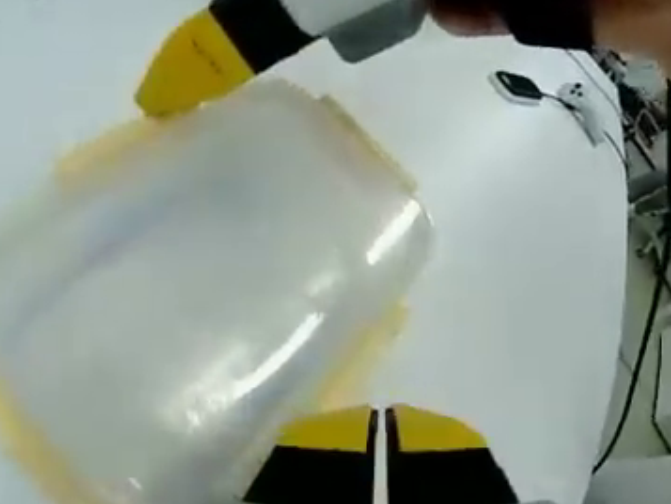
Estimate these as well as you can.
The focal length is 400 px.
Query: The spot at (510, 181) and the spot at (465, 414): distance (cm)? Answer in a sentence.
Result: Going straight from the spot at (510, 181) to the spot at (465, 414) covers 24.1 centimeters.
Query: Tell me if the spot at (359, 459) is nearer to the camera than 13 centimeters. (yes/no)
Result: yes
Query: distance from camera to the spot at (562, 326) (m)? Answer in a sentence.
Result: The distance between the lens and the spot at (562, 326) is 0.300 meters.
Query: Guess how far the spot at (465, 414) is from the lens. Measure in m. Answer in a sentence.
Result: The spot at (465, 414) is at a depth of 0.220 meters.
